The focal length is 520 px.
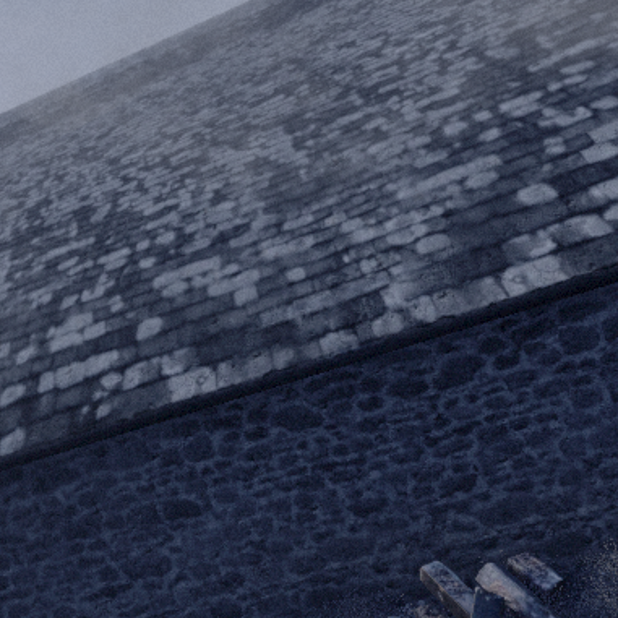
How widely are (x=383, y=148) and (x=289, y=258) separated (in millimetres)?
2046

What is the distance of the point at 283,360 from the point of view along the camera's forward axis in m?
5.32

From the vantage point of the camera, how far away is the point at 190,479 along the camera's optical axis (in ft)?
18.9

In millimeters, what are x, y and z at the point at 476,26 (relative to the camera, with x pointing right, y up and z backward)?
(2495, 4287, -7787)

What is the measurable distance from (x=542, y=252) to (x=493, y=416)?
1.63 meters

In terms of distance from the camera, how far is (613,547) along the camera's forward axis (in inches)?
225

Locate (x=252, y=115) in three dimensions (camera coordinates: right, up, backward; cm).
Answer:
(-96, 323, -828)

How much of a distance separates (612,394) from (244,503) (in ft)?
12.2

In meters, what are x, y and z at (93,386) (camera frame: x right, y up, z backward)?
(-2.48, -0.88, -5.80)

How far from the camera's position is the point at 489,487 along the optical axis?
5.66 metres

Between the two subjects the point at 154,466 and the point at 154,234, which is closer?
the point at 154,466

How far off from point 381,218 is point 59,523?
16.6ft

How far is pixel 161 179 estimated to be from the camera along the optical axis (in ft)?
25.9

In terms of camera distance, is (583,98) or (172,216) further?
(172,216)

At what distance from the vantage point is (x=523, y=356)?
5.39m

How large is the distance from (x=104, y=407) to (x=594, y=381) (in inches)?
191

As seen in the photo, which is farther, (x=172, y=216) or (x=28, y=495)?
(x=172, y=216)

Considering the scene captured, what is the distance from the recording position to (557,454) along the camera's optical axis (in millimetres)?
5567

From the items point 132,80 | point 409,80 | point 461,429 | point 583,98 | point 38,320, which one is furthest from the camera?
point 132,80

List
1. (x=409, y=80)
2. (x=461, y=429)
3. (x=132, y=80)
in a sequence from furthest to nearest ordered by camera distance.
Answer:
(x=132, y=80) > (x=409, y=80) > (x=461, y=429)

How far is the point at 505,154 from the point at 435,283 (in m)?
1.91

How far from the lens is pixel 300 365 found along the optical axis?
17.3 ft

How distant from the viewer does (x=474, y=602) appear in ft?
16.1
